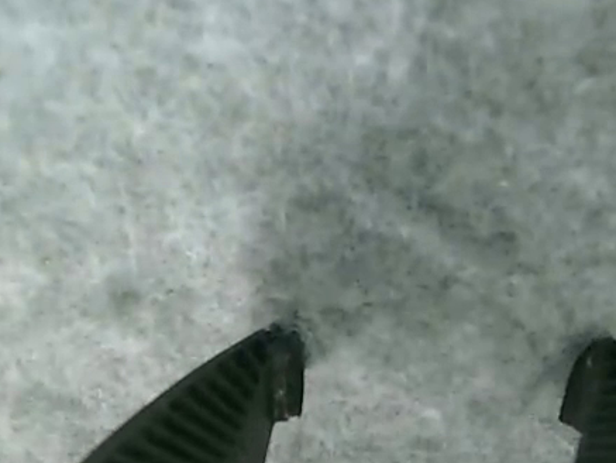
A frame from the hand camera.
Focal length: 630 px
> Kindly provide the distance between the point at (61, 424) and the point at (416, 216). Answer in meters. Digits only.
0.082
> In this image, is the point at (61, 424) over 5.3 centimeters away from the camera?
Yep.
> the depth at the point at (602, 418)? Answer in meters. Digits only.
0.096
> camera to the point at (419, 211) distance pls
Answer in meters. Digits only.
0.109
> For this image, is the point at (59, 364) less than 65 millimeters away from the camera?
Nope.
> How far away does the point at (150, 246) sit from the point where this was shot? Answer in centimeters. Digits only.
11.5
